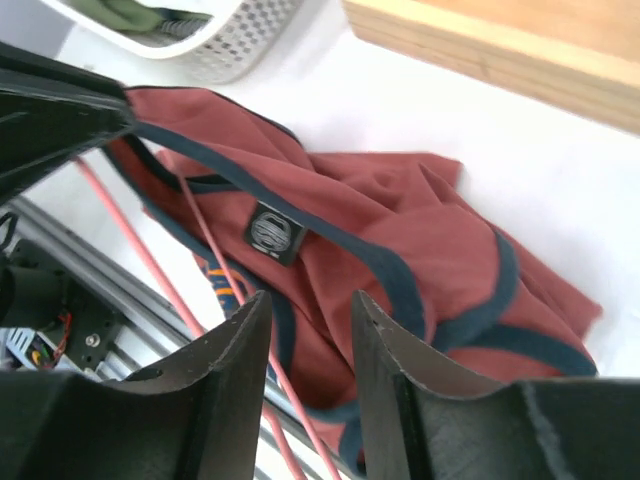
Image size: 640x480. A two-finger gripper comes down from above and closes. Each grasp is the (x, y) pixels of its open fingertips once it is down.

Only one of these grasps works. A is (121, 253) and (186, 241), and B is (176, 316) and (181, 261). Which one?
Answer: A

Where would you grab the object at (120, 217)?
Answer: [[154, 318], [173, 185]]

